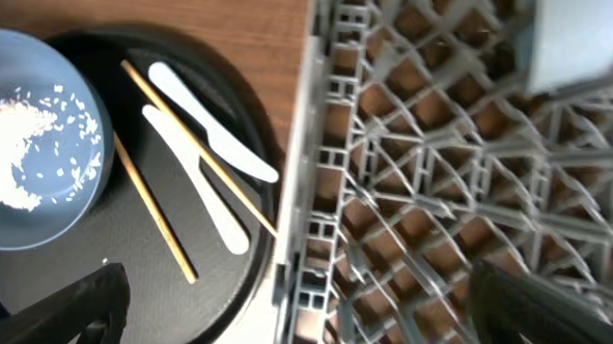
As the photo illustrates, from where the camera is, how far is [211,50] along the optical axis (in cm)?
33.8

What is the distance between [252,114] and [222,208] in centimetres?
9.8

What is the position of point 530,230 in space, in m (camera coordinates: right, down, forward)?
(0.198, 0.052, 0.302)

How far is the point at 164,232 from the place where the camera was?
33.5cm

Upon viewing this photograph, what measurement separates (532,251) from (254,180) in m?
0.260

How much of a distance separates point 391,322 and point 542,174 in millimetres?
188

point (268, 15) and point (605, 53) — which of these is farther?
point (268, 15)

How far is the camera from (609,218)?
11.61 inches

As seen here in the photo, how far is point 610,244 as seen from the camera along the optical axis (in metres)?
0.297

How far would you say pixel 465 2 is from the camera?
0.304 metres

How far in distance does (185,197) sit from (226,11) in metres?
0.193

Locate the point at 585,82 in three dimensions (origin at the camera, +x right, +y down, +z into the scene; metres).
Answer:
(0.215, -0.069, 0.262)

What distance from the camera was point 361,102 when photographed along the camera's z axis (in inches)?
12.68

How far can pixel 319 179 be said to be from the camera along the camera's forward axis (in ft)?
1.079

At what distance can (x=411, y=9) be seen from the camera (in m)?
0.312

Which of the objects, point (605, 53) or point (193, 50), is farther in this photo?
point (193, 50)

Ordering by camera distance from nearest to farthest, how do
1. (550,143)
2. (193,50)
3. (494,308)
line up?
(494,308) → (550,143) → (193,50)

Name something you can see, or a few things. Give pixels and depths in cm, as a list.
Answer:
- rack (435, 170): 31.3 cm
- spoons (213, 122): 31.6 cm
- chopsticks (155, 210): 33.7 cm
